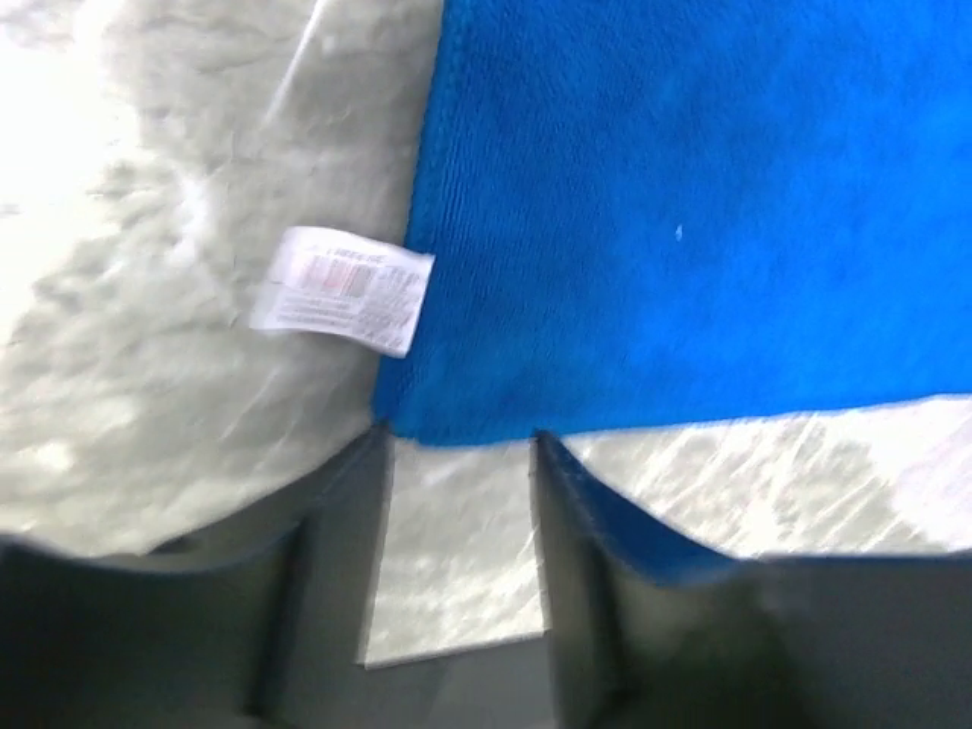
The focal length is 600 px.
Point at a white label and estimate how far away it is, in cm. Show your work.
Pixel: (336, 281)
Endpoints: (270, 273), (420, 310)
Span in the image = √((420 − 270)² + (310 − 273)²) = 154 px
Actual span ≈ 3.6 cm
Depth = focal length × actual span ÷ span in the image = 600 × 3.6 ÷ 154 = 14.0 cm
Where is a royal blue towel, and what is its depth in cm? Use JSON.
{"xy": [693, 208], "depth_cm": 16.0}
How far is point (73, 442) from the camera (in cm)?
13.5
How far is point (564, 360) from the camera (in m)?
0.173
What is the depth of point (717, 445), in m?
0.231
